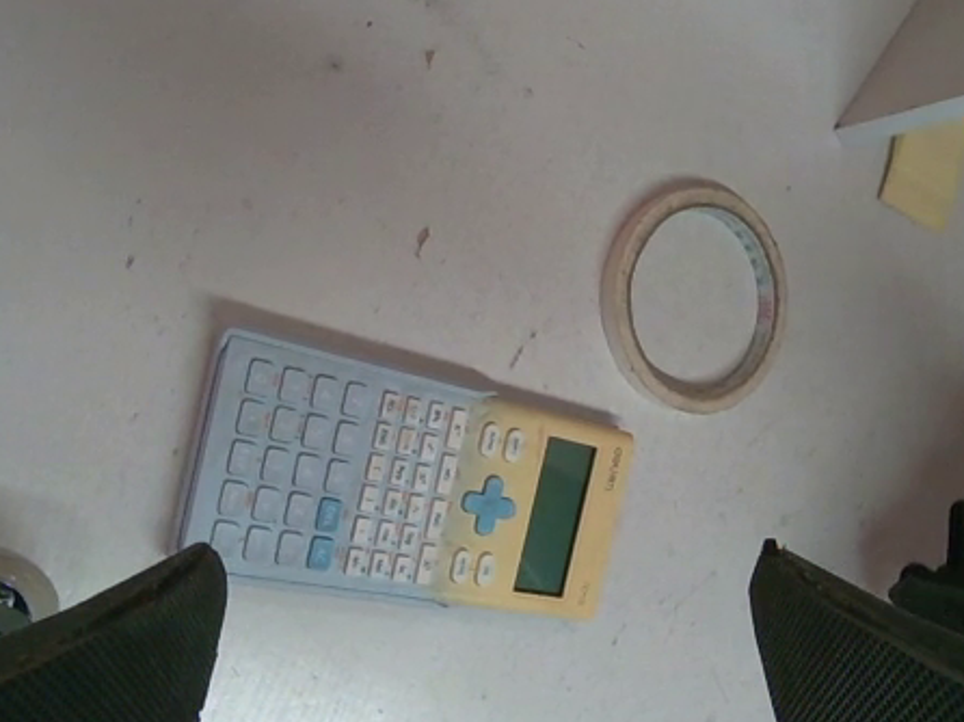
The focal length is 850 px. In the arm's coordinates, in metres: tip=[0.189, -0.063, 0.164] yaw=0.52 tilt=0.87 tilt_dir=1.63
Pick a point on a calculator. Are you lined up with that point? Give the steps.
Calculator: pixel (349, 474)
Where the gripper would land if lowered vertically: (281, 470)
Gap right in the image ≈ 0.022 m
Gap up in the image ≈ -0.002 m
Image right, in the arm's axes = (cos(yaw), sin(yaw)) = (cos(0.52), sin(0.52)) = (0.868, 0.497)
Image up, in the arm's axes = (-sin(yaw), cos(yaw)) = (-0.497, 0.868)
Move = gap right × image right + gap up × image up = 0.022 × (0.868, 0.497) + (-0.002) × (-0.497, 0.868) = (0.020, 0.009) m
Goal = tip + move = (0.189, -0.063) + (0.020, 0.009) = (0.209, -0.054) m
Distance to move = √(0.020² + 0.009²) = 0.022 m
Lined up (within 0.02 m)? 0.022 ≥ 0.02, so no
